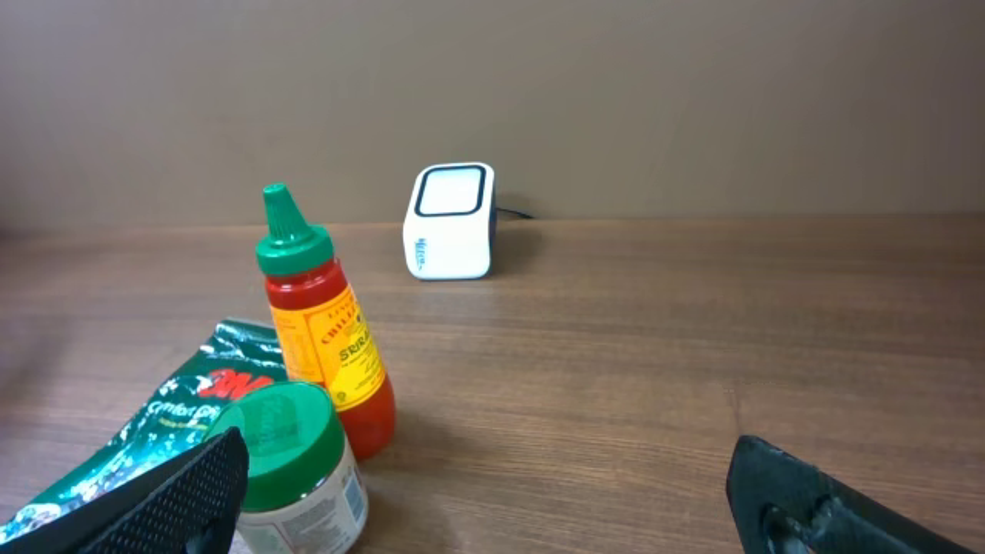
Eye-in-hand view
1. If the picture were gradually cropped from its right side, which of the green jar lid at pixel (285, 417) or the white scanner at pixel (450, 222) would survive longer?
the green jar lid
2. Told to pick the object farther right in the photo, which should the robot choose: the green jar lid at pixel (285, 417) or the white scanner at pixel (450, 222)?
the white scanner
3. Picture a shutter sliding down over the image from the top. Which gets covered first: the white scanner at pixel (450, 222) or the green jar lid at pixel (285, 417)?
the white scanner
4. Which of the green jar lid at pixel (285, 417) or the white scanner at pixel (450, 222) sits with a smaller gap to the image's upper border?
the white scanner
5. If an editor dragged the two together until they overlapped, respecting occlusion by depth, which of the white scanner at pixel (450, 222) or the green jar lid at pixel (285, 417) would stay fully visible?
the green jar lid
